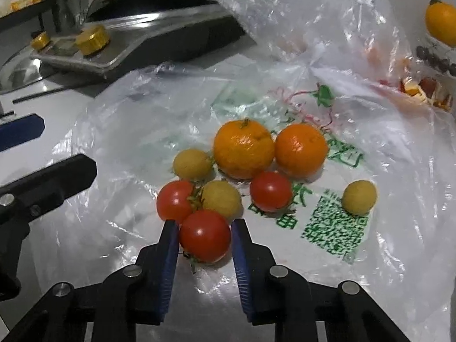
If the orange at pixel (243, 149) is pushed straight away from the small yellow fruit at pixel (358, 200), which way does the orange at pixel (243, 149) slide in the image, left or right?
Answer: Left
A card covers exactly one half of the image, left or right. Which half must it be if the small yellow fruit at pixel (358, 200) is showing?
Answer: Left
